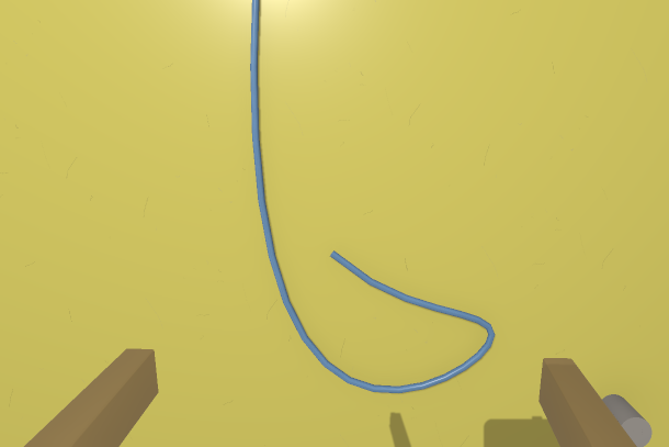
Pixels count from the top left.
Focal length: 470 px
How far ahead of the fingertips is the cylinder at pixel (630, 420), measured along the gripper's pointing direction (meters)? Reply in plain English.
The approach depth from the fingertips to the cylinder at pixel (630, 420) is about 0.211 m.
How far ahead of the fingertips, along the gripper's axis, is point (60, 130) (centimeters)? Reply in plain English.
The remaining forward travel before the fingers are even with point (60, 130) is 27.0 cm.
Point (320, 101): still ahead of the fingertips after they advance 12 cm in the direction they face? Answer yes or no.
yes
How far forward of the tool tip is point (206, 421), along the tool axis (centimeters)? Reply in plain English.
To be level with point (206, 421), the gripper must still advance 23.5 cm.
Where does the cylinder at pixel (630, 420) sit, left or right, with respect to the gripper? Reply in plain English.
To center on the cylinder at pixel (630, 420), the arm must translate right.
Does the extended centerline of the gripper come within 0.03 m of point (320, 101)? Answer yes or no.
no
